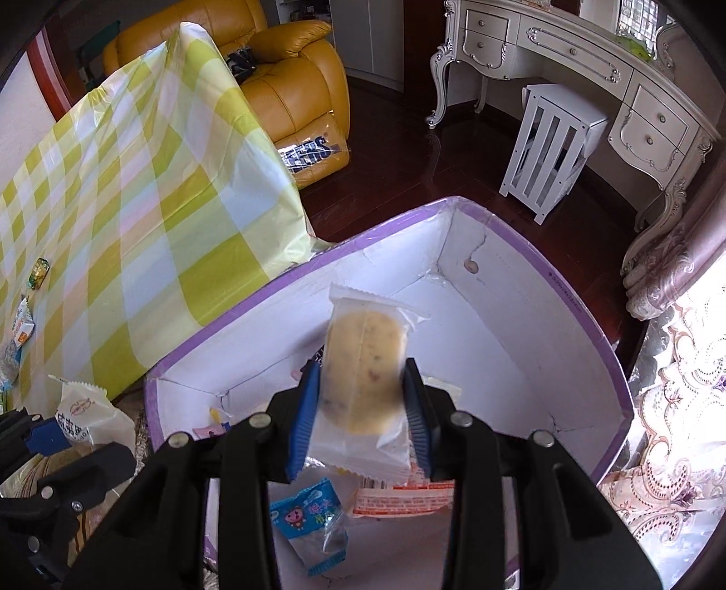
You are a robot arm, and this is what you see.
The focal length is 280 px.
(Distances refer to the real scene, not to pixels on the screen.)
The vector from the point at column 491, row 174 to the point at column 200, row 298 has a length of 1258 millimetres.
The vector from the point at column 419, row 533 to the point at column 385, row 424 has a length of 184 millimetres.
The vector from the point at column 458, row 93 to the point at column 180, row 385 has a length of 1721 millimetres.
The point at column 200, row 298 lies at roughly 159 millimetres from the camera.
